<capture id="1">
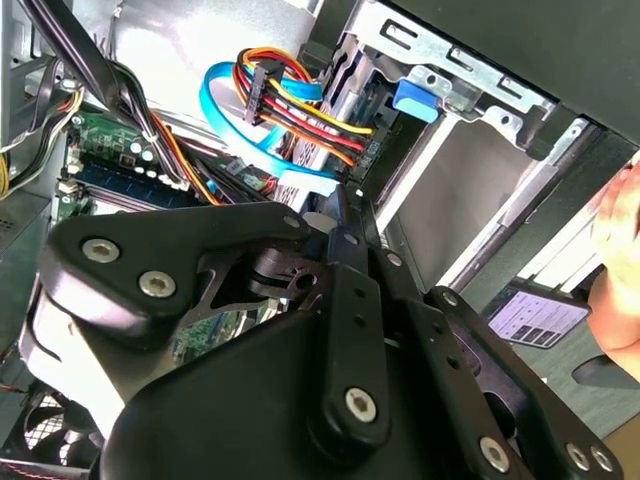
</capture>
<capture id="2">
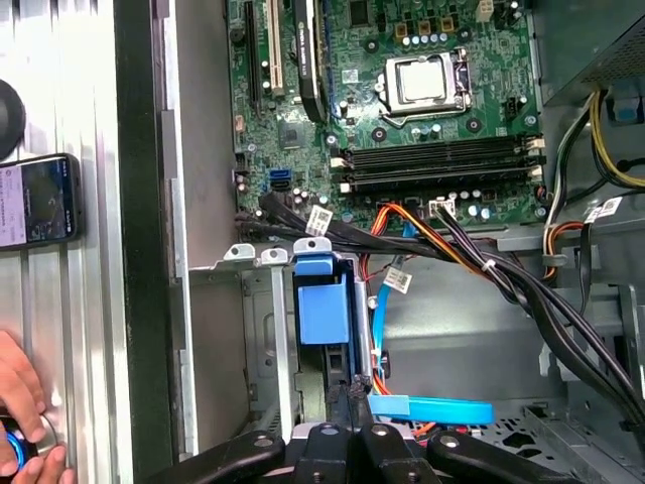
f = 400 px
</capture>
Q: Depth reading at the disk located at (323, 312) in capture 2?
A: ~180 mm
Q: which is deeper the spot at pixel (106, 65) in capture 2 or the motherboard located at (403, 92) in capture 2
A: The spot at pixel (106, 65) in capture 2
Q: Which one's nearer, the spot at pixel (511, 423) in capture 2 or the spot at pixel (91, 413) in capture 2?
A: The spot at pixel (511, 423) in capture 2
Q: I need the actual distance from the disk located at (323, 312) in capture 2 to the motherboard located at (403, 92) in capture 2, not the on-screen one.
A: ~219 mm
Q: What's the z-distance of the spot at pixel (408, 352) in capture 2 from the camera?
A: ~329 mm
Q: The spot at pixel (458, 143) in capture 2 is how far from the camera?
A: ~312 mm
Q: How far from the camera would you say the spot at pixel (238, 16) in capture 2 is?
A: ~341 mm
